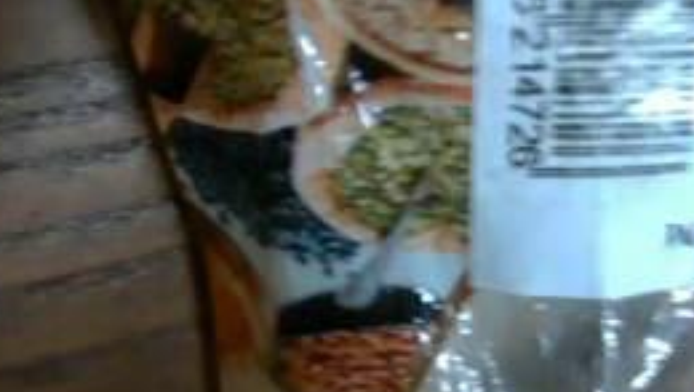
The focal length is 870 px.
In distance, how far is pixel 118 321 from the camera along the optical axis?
0.271ft

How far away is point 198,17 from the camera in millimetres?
76

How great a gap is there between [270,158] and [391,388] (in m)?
0.03

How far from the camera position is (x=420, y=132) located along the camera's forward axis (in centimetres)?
8.2

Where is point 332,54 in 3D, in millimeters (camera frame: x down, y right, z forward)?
(-12, -1, 78)

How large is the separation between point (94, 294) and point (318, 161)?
0.02 metres

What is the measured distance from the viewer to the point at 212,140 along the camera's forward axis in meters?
0.08

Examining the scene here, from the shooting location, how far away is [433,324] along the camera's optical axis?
91 millimetres

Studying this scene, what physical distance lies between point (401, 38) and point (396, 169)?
0.01 m

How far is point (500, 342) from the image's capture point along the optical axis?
96 millimetres

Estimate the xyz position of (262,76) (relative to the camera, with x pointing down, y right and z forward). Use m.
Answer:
(-0.010, -0.007, 0.078)

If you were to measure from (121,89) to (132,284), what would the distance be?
0.02 m

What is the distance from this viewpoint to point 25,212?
0.252 feet

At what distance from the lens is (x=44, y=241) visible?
0.08 meters

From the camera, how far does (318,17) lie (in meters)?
0.08

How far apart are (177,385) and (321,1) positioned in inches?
1.53

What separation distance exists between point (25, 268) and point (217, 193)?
17 millimetres

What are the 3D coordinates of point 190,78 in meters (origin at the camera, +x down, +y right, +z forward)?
(-0.010, -0.013, 0.078)
